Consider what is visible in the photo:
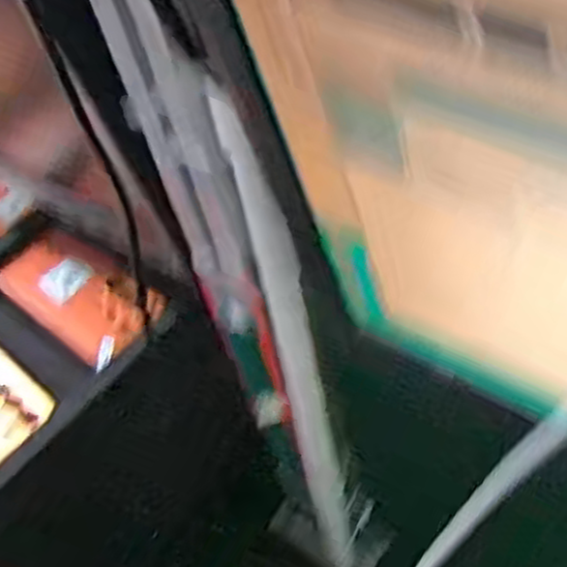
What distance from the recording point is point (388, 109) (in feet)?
0.843

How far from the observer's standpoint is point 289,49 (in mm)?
255

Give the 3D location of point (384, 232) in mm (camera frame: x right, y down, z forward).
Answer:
(43, -21, 326)

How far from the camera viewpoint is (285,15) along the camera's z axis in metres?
0.243

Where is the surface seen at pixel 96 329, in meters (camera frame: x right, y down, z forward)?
(-0.167, 0.043, 0.730)

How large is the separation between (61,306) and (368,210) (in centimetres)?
49.3

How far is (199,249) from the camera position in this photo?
46.7cm

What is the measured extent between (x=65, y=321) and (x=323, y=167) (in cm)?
48.5

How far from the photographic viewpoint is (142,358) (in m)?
0.682

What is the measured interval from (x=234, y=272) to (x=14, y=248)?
0.403 m

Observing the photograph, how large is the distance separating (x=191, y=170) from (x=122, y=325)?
0.352 m

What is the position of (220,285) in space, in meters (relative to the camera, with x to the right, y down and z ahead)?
(-0.037, 0.002, 0.489)

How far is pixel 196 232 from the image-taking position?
1.491ft

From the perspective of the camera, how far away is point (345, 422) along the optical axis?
643 mm

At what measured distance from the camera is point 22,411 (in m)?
0.680

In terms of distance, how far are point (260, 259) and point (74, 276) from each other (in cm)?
36.4

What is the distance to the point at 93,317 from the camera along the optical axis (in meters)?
0.731
